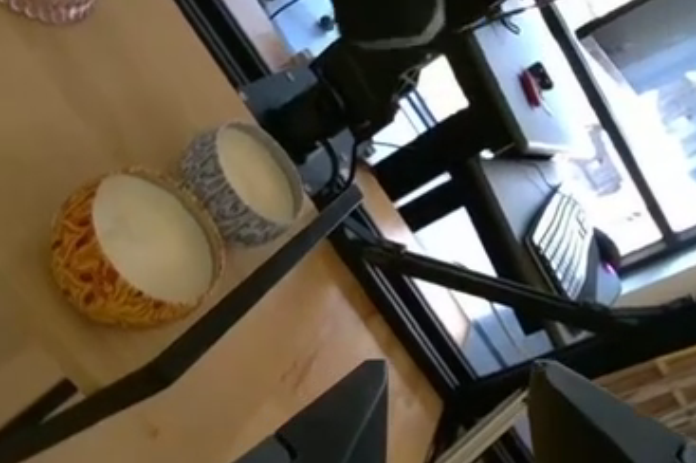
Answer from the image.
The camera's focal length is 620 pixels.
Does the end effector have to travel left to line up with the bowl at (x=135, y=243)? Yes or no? Yes
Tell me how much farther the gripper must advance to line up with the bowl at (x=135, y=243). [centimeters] 12
